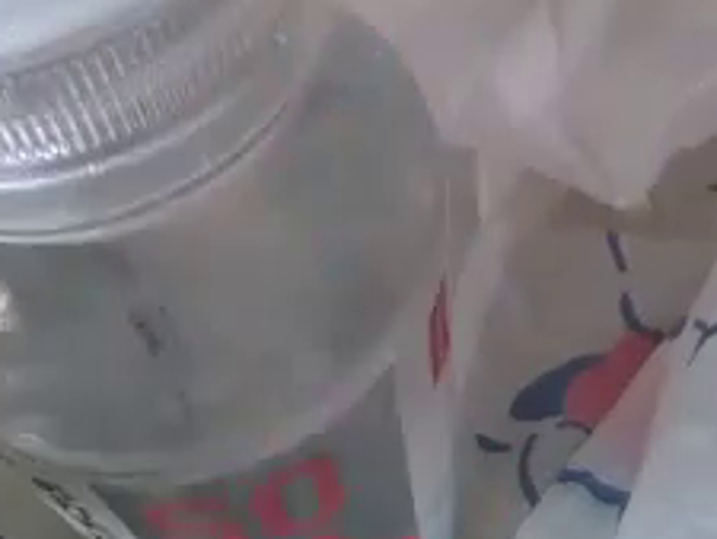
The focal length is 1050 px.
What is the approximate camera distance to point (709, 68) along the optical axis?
0.20 meters

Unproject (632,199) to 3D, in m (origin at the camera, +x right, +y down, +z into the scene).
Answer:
(0.059, -0.015, 0.231)

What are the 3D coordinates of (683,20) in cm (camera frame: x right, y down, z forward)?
(5.8, -4.5, 18.9)

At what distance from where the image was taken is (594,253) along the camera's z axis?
0.24 m

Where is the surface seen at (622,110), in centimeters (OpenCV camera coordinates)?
(5.2, -3.2, 21.1)

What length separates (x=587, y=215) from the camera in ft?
0.79

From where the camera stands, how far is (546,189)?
242 millimetres

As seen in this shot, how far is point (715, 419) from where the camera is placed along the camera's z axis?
130mm

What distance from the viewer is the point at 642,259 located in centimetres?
23.4

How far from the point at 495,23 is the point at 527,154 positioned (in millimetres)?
43

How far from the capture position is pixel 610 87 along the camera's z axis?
0.21m

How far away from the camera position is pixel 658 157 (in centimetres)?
21.7

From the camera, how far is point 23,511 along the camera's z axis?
24.5 centimetres
